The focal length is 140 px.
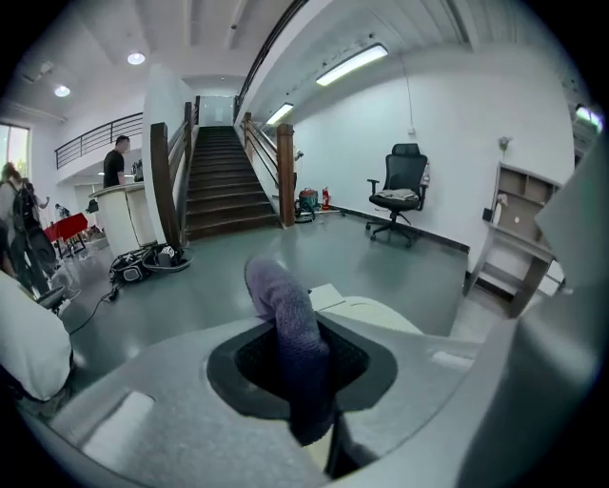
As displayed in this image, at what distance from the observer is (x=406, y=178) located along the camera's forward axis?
4.624ft

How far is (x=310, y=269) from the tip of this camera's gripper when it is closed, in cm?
89.2

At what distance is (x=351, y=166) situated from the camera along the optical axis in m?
2.22

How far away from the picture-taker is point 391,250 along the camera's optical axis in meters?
1.23

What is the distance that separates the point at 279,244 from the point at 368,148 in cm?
197.5

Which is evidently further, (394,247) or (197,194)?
(197,194)

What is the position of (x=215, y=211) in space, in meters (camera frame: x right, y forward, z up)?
(-1.120, 1.662, 0.397)

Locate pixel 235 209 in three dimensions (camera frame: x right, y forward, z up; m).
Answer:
(-0.904, 1.805, 0.441)

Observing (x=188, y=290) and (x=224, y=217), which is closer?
(x=188, y=290)

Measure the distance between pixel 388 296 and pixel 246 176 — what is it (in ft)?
8.62

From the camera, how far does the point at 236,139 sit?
10.593 ft

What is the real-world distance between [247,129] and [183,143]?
149.9cm

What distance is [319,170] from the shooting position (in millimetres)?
2936

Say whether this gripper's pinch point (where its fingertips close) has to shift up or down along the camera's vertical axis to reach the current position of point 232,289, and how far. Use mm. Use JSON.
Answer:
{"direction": "down", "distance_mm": 229}

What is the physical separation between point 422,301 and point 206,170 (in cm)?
327.1

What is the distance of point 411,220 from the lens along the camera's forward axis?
5.282 feet

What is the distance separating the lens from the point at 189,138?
84.59 inches

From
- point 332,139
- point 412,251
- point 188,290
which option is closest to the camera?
point 188,290

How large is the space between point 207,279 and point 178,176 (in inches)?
75.80

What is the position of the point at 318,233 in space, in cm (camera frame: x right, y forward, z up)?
(17.9, 164.0, 9.2)

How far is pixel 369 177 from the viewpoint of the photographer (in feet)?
6.57

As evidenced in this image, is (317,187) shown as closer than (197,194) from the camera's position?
No

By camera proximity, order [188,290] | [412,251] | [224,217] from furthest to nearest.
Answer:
[224,217]
[412,251]
[188,290]

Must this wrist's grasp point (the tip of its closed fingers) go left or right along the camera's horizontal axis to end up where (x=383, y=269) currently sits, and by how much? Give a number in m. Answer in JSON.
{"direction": "right", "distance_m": 0.589}

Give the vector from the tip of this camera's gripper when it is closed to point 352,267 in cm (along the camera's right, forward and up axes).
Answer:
(35.4, 89.3, -13.1)

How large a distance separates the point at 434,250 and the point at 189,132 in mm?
4555

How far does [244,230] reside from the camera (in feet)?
5.77
